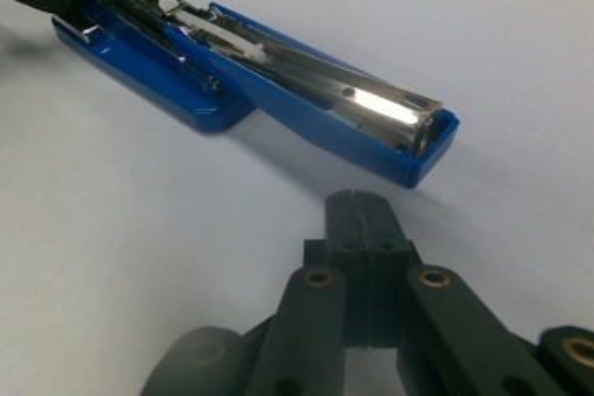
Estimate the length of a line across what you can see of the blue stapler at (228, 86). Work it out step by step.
Actual span ≈ 4.6 cm
Opposite edges: (209, 131), (257, 22)
Apparent span = √((257 − 209)² + (131 − 22)²) = 119 px
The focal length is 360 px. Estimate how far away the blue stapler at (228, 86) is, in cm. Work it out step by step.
Distance from the camera = focal length × actual span ÷ apparent span = 360 × 4.6 ÷ 119 = 13.9 cm
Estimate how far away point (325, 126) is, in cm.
11.0
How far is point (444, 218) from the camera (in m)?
0.124
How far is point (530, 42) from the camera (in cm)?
17.8
